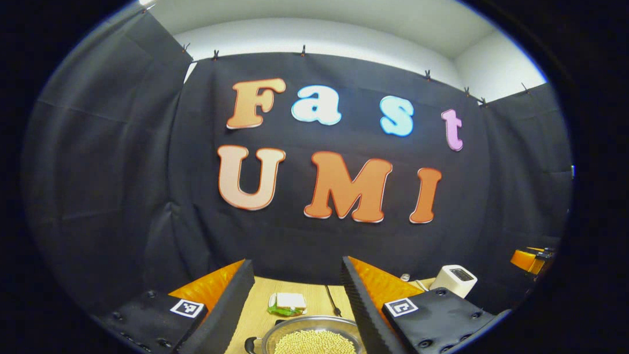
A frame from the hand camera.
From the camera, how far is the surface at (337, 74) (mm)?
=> It's 763 mm away.
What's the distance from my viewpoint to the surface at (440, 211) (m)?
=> Roughly 0.741 m.
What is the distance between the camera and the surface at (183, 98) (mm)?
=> About 732 mm from the camera.
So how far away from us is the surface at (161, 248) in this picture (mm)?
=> 533 mm.
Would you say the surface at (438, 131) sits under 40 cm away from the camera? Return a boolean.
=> false
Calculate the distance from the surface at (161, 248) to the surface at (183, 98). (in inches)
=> Looks like 34.4 in.
